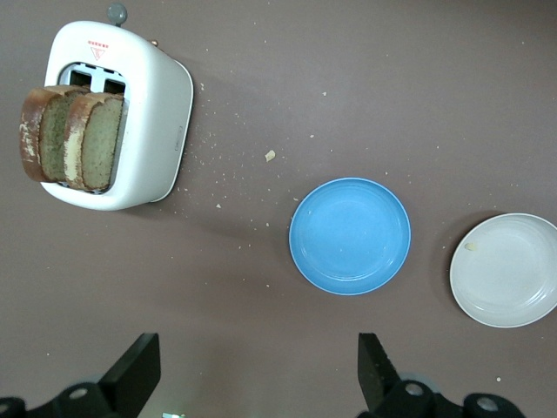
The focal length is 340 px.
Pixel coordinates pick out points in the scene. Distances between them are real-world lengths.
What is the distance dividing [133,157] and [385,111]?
0.382 m

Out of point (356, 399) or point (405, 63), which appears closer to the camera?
point (405, 63)

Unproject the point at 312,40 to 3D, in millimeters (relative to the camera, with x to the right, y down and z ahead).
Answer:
(49, -270, 525)

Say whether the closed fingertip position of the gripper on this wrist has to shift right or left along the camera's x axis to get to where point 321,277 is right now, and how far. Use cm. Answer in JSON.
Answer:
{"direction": "right", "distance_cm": 7.9}

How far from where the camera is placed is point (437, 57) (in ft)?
1.715

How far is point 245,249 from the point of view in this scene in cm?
58.6

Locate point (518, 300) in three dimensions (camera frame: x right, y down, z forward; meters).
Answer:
(0.403, 0.148, 0.569)

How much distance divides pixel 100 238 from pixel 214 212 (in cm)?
21.1

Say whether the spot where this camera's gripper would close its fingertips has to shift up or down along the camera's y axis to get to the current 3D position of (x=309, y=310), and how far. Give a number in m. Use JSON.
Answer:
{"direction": "down", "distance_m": 0.112}

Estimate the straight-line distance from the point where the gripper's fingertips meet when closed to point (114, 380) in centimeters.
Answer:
6.9

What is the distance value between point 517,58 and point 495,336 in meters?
0.466

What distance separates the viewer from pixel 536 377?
0.605 metres

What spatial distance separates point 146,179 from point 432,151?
0.440m

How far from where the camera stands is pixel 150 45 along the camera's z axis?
0.407 meters

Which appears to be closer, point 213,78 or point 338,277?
point 213,78

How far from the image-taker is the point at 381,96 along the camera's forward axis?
0.535m

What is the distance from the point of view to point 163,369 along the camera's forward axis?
63.3 centimetres

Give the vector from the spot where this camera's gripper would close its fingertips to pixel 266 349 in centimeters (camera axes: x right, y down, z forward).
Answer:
(-1.7, 18.9, 45.3)

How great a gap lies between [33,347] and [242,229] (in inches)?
18.40

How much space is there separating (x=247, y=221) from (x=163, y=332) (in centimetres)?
26.4

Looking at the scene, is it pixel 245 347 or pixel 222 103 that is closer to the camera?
pixel 222 103

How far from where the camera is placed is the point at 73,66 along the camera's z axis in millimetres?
395

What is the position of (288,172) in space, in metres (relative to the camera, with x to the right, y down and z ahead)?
(0.012, -0.067, 0.561)

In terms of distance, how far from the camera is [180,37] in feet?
1.742

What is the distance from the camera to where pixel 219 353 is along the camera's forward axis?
62.2 centimetres
